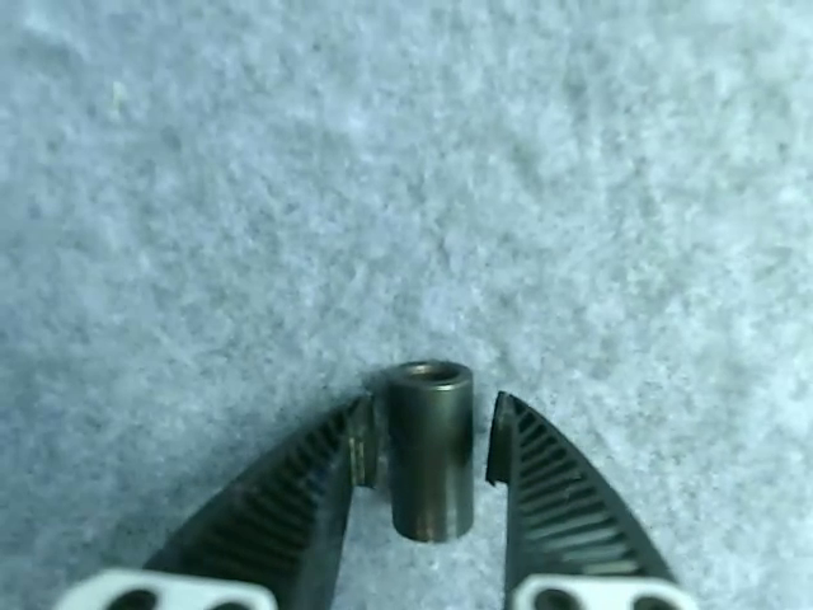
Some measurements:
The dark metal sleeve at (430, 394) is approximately 0.016 m in width.
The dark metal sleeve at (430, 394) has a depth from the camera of 0.109 m.
